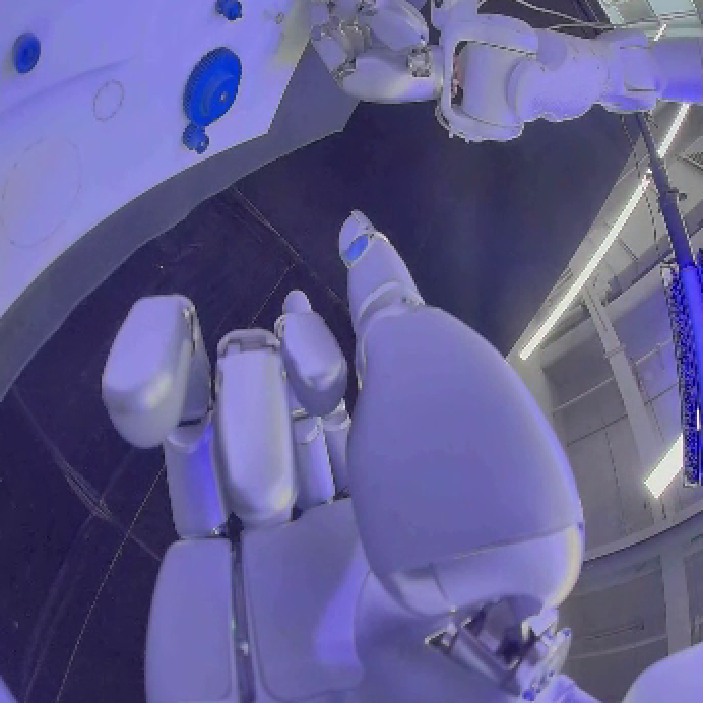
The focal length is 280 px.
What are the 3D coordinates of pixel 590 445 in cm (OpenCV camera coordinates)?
(229.5, 78.7, 196.6)

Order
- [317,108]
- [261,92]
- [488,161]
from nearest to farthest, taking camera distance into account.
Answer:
[261,92] < [317,108] < [488,161]

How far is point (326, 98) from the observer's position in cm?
43.7

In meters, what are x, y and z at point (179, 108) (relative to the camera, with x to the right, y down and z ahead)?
(-0.152, -0.161, 0.174)

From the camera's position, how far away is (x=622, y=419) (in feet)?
5.806

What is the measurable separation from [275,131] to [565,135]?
3.984 feet

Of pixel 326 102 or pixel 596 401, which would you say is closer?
pixel 326 102

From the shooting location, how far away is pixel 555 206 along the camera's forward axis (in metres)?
0.934

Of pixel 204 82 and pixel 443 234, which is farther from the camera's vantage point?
pixel 443 234

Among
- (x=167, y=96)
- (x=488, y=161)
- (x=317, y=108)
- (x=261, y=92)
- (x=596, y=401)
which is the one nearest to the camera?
(x=167, y=96)

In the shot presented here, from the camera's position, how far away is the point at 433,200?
3.182 ft

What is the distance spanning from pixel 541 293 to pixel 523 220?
324 millimetres

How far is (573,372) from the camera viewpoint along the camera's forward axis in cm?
226.0

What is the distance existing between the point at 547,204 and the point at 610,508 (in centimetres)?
213.8

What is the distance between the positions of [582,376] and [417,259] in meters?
2.418

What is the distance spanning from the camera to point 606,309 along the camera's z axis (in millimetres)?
2133

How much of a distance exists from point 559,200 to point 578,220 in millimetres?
150

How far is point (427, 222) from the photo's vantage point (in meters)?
1.009

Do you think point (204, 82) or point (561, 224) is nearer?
point (204, 82)

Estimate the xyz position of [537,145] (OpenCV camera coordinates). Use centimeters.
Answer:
(75.7, -68.7, 83.3)

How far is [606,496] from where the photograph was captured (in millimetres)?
1582

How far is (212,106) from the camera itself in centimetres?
18.5

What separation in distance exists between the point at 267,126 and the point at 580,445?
3.122 m
